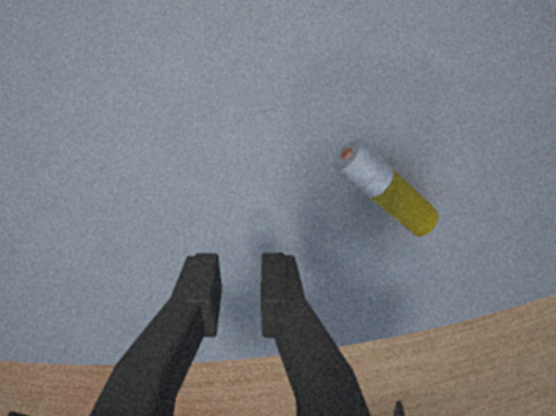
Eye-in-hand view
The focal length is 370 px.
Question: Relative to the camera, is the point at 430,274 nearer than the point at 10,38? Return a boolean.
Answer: false

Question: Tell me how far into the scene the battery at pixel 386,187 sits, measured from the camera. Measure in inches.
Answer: 7.5

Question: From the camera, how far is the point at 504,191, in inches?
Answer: 8.7

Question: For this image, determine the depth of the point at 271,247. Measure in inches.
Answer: 9.3

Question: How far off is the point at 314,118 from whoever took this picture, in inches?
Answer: 7.5

